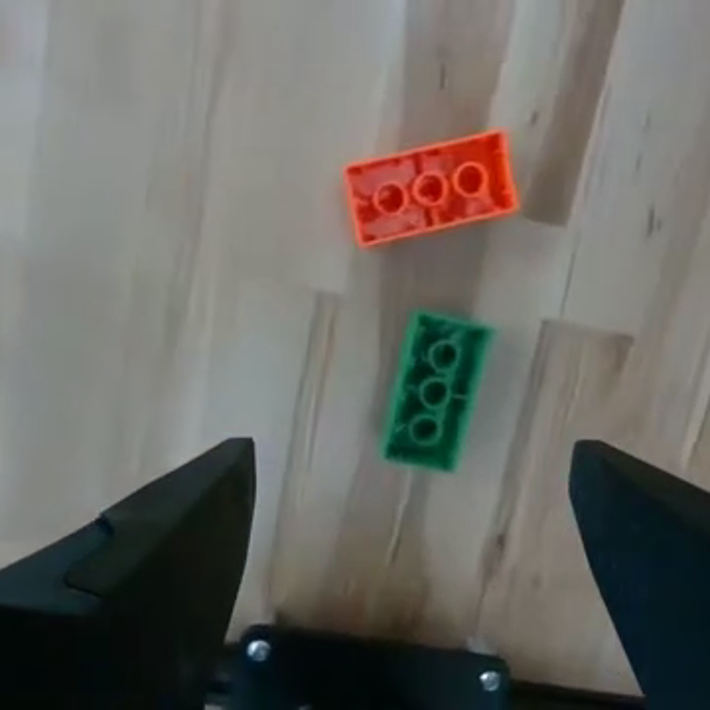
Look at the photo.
Find: distance between gripper tips and the red-orange block @ [430, 188]. A rough figure will do. around 17cm
fingertips—the green block @ [448, 342] distance? A rough figure will do. around 15cm
